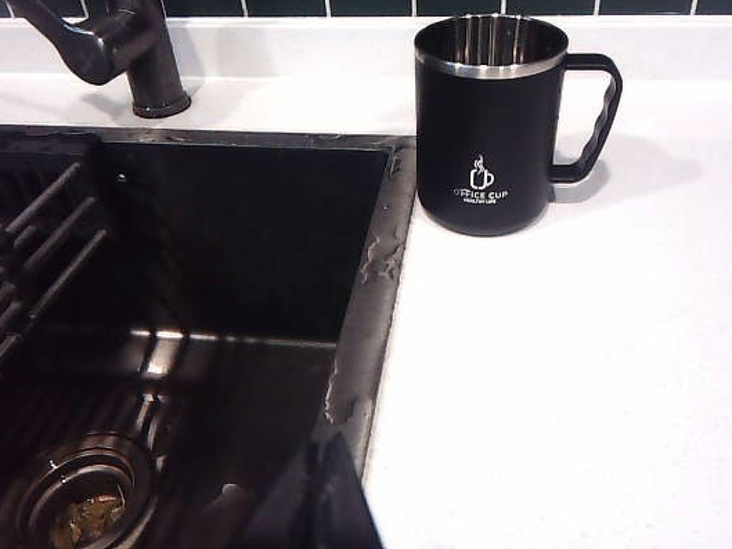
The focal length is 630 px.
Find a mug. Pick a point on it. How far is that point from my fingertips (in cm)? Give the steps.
Where the fingertips would meet: pixel (329, 460), depth ≈ 9.6 cm
Mug: pixel (490, 127), depth ≈ 33.6 cm
Ahead = object depth - fingertip depth = 33.6 - 9.6 = 24.0 cm
Right of the fingertips ≈ 6.3 cm
Down from the fingertips ≈ -8.4 cm
Straight-line distance = √(ahead² + right² + down²) = √(24.0² + 6.3² + (-8.4)²) = 26.2 cm
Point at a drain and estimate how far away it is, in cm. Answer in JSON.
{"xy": [74, 508], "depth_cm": 48.9}
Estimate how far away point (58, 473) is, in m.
0.50
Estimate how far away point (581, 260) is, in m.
0.36
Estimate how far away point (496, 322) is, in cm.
32.4
